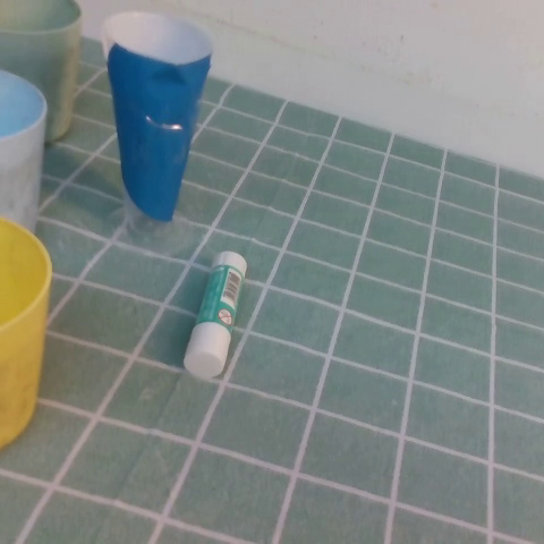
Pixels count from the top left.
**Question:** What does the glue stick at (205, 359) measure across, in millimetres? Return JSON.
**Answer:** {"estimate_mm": 19}

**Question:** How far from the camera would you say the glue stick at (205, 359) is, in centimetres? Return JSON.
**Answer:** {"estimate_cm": 35.1}

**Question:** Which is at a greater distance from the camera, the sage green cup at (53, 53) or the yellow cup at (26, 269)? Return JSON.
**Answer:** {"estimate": "sage green cup"}

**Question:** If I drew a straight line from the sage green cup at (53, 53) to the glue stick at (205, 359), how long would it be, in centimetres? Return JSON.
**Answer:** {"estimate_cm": 22.6}

